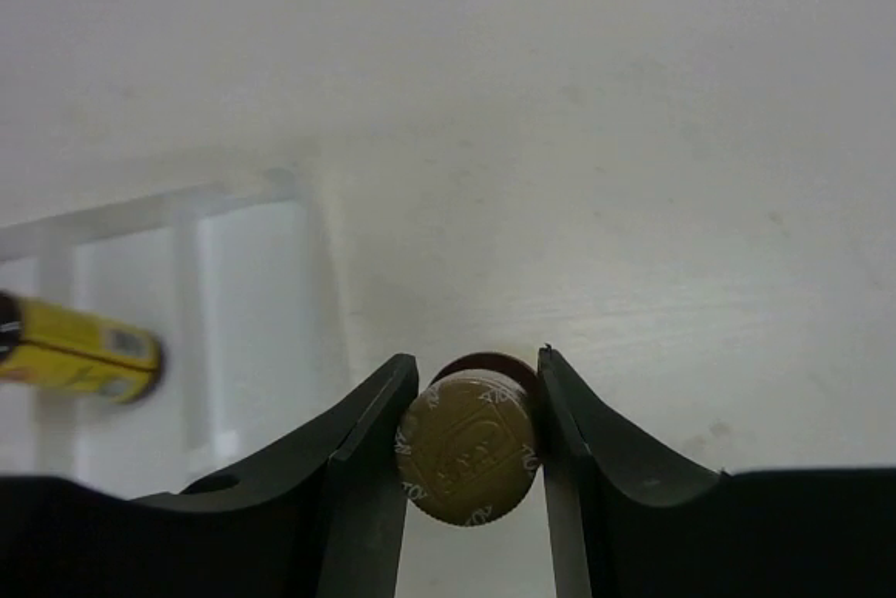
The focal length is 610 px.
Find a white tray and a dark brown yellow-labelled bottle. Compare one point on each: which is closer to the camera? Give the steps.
White tray: pixel (221, 269), depth ≈ 36.2 cm
Dark brown yellow-labelled bottle: pixel (56, 346), depth ≈ 28.4 cm
Comparison: 28.4 < 36.2
Closer: dark brown yellow-labelled bottle
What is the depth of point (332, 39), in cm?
40.2
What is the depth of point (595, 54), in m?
0.390
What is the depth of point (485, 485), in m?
0.104
